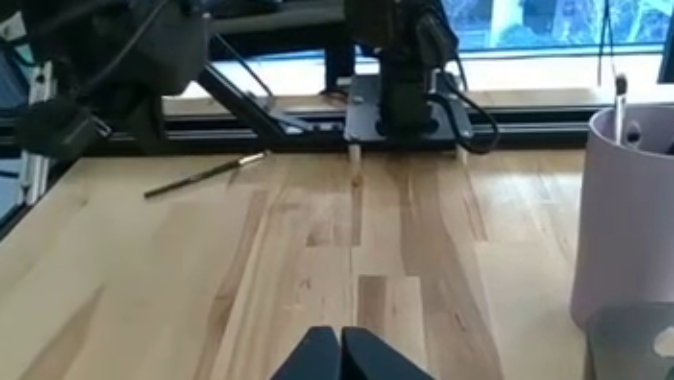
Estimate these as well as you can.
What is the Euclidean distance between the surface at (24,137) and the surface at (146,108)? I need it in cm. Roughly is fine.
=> Roughly 9 cm.
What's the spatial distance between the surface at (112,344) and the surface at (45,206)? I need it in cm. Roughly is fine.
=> ~24 cm
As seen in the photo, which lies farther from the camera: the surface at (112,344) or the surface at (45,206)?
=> I'd go with the surface at (45,206).
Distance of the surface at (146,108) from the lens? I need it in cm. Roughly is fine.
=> Close to 45 cm.
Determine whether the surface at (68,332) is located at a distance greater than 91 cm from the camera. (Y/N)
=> N.
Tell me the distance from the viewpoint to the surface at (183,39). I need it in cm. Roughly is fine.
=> Looks like 42 cm.
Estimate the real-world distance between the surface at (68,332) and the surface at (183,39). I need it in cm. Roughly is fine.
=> Approximately 22 cm.
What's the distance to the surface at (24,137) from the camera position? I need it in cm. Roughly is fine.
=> Estimated at 41 cm.
